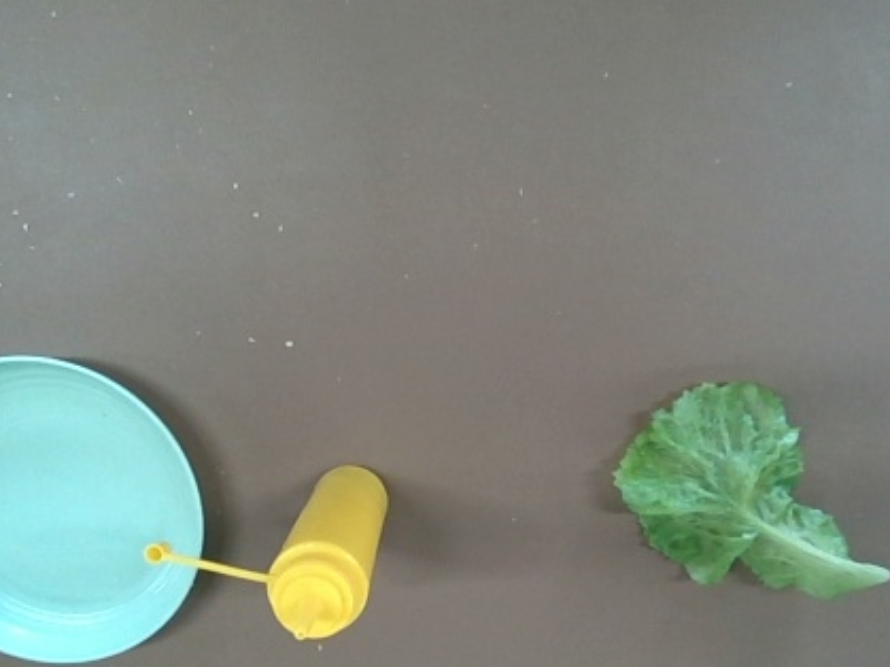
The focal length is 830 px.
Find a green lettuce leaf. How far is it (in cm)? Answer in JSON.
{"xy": [710, 474], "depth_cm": 49.6}
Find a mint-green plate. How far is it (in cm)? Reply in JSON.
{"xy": [30, 474], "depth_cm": 51.7}
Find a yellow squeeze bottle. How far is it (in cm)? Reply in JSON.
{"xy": [323, 568], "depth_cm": 37.2}
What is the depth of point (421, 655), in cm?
54.8
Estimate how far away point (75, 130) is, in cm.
47.0
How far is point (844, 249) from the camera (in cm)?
47.9
